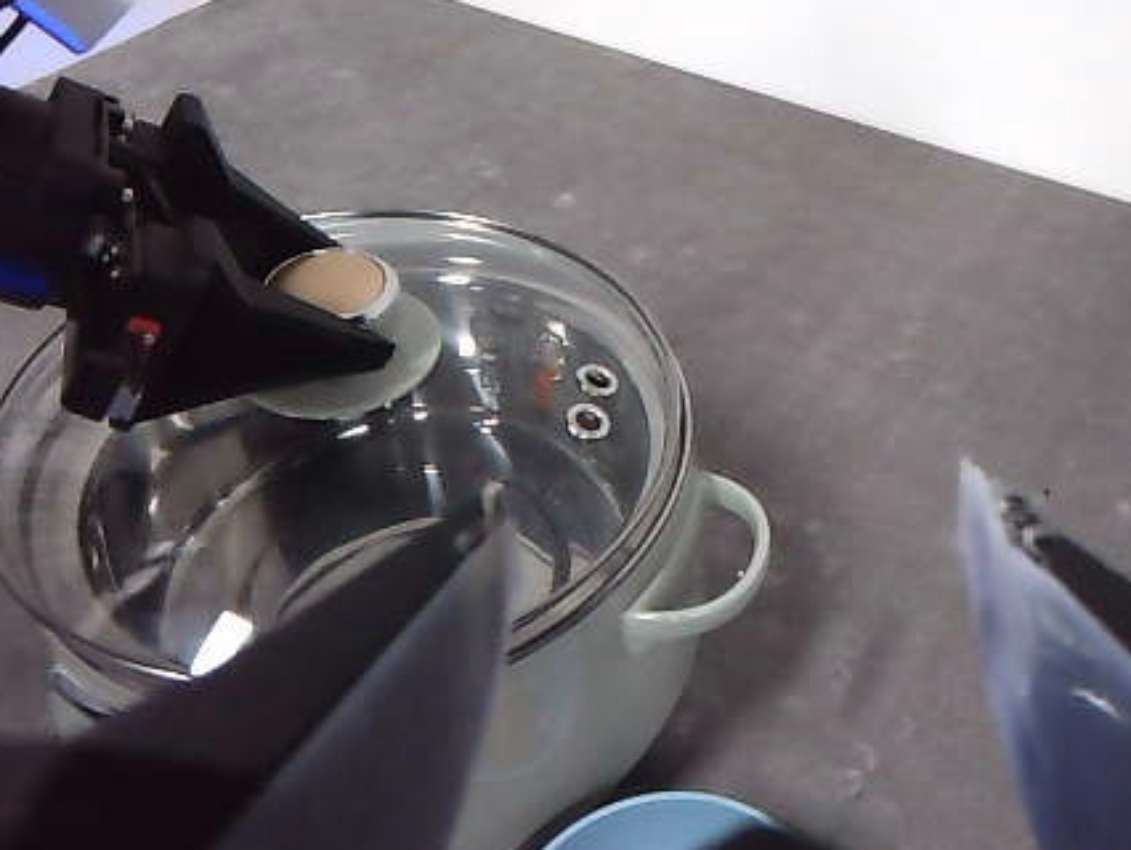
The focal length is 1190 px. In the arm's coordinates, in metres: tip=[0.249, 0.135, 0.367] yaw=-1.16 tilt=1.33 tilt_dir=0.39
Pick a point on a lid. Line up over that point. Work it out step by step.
Lid: pixel (447, 413)
Going straight down, the gripper lands: below the picture
Error right in the picture ≈ -0.111 m
Error up in the picture ≈ 0.307 m
Picture right, in the arm's axes = (cos(yaw), sin(yaw)) = (cos(-1.16), sin(-1.16)) = (0.399, -0.917)
Picture up, in the arm's axes = (-sin(yaw), cos(yaw)) = (0.917, 0.399)
Move = error right × picture right + error up × picture up = -0.111 × (0.399, -0.917) + 0.307 × (0.917, 0.399) = (0.237, 0.224) m
New position = tip + move = (0.249, 0.135) + (0.237, 0.224) = (0.486, 0.359) m
Length of the move = √(0.237² + 0.224²) = 0.326 m
Lined up to begin with (within 0.02 m)? 0.326 ≥ 0.02, so no
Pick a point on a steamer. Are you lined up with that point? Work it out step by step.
Steamer: pixel (633, 676)
Going straight down, the gripper lands: below the picture
Error right in the picture ≈ -0.018 m
Error up in the picture ≈ 0.171 m
Picture right, in the arm's axes = (cos(yaw), sin(yaw)) = (cos(-1.16), sin(-1.16)) = (0.399, -0.917)
Picture up, in the arm's axes = (-sin(yaw), cos(yaw)) = (0.917, 0.399)
Move = error right × picture right + error up × picture up = -0.018 × (0.399, -0.917) + 0.171 × (0.917, 0.399) = (0.150, 0.085) m
New position = tip + move = (0.249, 0.135) + (0.150, 0.085) = (0.399, 0.220) m
Length of the move = √(0.150² + 0.085²) = 0.172 m
Lined up (within 0.02 m)? 0.172 ≥ 0.02, so no
